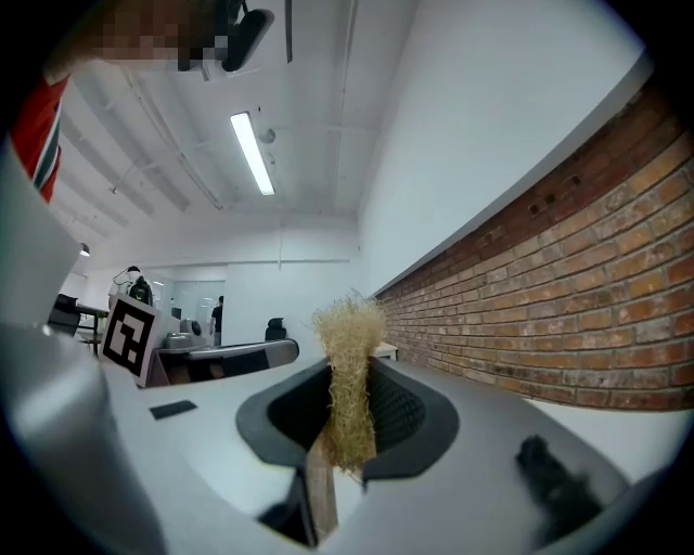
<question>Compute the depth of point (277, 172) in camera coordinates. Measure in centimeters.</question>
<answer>226 centimetres</answer>
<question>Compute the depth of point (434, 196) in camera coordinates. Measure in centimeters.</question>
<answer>82 centimetres</answer>
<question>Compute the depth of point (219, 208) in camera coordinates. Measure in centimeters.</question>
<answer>280 centimetres</answer>
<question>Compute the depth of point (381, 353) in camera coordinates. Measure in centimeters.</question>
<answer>167 centimetres</answer>
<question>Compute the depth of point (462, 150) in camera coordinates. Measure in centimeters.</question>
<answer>55 centimetres</answer>
